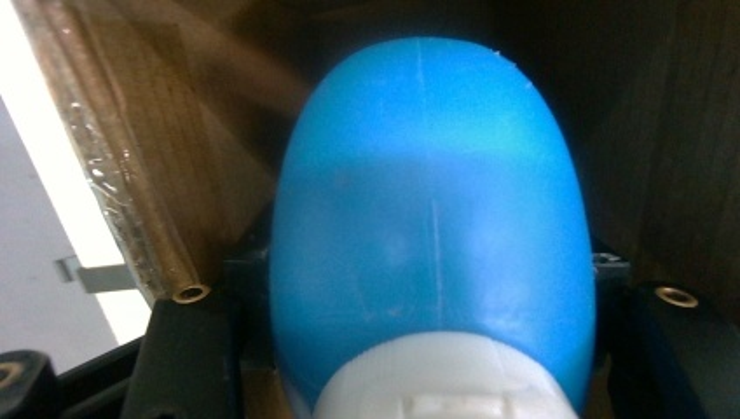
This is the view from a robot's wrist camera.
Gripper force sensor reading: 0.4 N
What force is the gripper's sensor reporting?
The sensor is reporting a force of 0.4 N.
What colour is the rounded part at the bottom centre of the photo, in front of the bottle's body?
It is white.
From where the camera is, is the point at (636, 34) the more distant one compared to the point at (65, 208)?
no
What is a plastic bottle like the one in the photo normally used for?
It is normally used for holding and dispensing a liquid.
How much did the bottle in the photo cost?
Can't tell from the photo.
